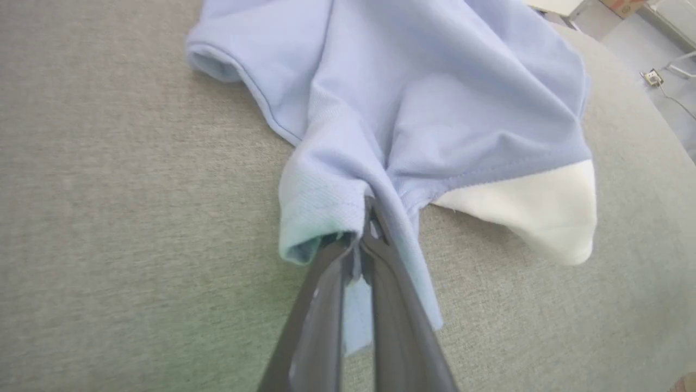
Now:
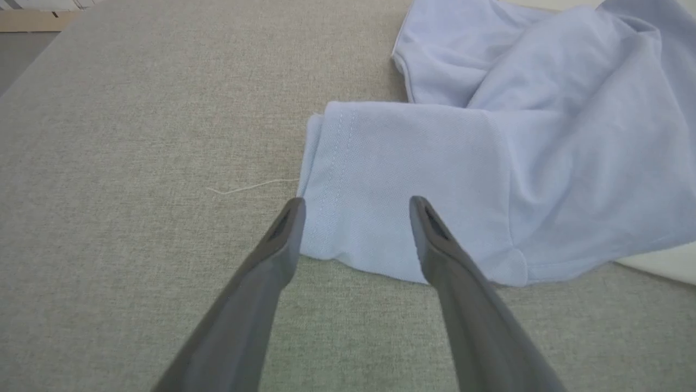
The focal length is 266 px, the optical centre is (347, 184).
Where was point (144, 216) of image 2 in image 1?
out of view
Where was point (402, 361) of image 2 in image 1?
out of view
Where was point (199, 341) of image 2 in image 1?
on the gripper
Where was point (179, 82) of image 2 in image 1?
out of view
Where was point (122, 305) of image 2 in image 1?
out of view
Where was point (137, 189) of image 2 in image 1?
out of view
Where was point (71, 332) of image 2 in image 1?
out of view
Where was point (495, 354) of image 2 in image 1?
on the gripper
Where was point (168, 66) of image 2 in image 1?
out of view
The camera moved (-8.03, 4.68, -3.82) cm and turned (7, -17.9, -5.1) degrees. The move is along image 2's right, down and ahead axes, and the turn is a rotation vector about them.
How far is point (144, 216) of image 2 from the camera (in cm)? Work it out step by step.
In image 1: out of view, so can't triangulate
Estimated depth ≈ 15.0 cm
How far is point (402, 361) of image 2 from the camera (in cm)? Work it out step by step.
In image 1: out of view, so can't triangulate
Estimated depth ≈ 12.5 cm
